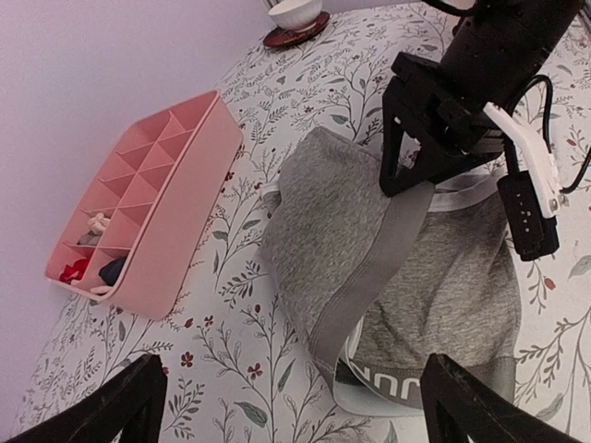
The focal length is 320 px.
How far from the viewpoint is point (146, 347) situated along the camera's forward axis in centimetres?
30.4

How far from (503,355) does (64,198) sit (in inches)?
23.14

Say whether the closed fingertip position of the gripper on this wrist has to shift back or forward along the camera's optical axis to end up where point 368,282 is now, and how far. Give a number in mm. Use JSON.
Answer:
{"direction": "forward", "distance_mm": 119}

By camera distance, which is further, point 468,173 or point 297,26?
point 297,26

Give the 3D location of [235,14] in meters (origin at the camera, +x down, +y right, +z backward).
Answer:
(-0.489, -0.137, -0.643)

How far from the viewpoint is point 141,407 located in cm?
7.8

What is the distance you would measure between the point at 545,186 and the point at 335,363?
160 millimetres

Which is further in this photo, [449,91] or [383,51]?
[383,51]

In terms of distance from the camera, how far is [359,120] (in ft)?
1.182

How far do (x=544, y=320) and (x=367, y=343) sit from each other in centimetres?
13.3

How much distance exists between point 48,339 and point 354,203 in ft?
1.786

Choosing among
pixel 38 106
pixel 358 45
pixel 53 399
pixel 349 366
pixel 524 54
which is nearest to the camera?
pixel 524 54

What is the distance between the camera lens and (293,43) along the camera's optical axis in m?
0.575

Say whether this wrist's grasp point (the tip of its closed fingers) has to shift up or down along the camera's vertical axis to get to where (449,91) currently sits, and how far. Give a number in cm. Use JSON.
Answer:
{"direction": "up", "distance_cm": 12.2}

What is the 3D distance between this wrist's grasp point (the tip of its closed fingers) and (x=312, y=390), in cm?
14.3

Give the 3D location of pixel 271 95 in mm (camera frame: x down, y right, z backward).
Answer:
(-199, -34, -490)

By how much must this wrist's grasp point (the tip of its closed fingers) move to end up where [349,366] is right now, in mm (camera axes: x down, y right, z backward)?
(52, 39, -106)

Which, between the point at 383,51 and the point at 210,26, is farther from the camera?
the point at 210,26

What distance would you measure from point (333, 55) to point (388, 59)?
10.9 cm

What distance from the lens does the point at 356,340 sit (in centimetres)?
22.0

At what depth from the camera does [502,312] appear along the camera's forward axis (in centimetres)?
17.8

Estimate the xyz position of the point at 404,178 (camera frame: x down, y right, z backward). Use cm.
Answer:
(-2.7, 7.9, -21.1)

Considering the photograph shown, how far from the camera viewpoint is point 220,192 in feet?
1.302

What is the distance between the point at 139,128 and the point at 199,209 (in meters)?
0.254

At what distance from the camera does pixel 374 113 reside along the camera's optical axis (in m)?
0.357

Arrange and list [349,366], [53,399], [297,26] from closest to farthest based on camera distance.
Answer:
[349,366]
[53,399]
[297,26]

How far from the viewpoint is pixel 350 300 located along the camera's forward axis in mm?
205
